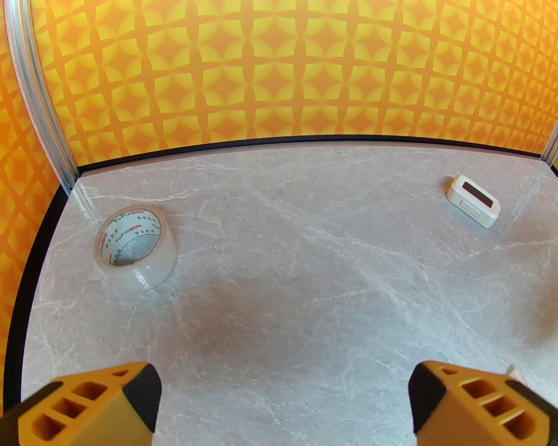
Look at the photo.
[request] Going sideways, which direction moves the gripper toward the tape roll at pixel (134, 248): right or left?
[reply] left
[request] To reach the small white timer at pixel (465, 194), which way would the tape roll at pixel (134, 248) need to slide across the image, right or left?
[reply] right
